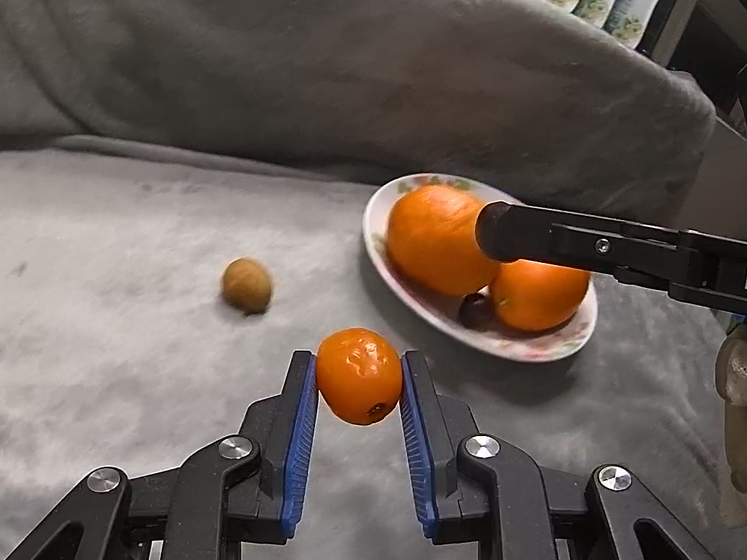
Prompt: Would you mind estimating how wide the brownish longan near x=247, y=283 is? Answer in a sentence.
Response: The brownish longan near x=247, y=283 is roughly 29 millimetres across.

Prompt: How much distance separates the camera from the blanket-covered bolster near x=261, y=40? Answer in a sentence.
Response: Along the camera's viewing axis, the blanket-covered bolster near x=261, y=40 is 271 millimetres out.

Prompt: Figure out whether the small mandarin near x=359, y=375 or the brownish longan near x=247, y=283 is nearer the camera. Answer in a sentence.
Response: In this photo, of the brownish longan near x=247, y=283 and the small mandarin near x=359, y=375, the one closer to the camera is the small mandarin.

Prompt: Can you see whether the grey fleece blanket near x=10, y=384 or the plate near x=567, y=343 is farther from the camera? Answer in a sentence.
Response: Of the two, the grey fleece blanket near x=10, y=384 and the plate near x=567, y=343, the farther is the plate.

